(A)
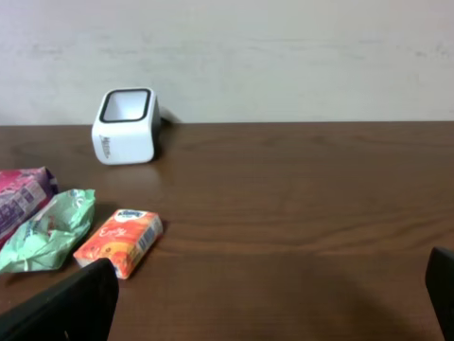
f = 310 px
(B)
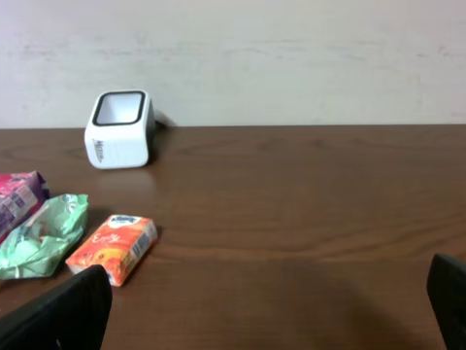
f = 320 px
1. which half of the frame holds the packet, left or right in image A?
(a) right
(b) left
b
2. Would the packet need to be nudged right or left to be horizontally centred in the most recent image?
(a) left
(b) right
b
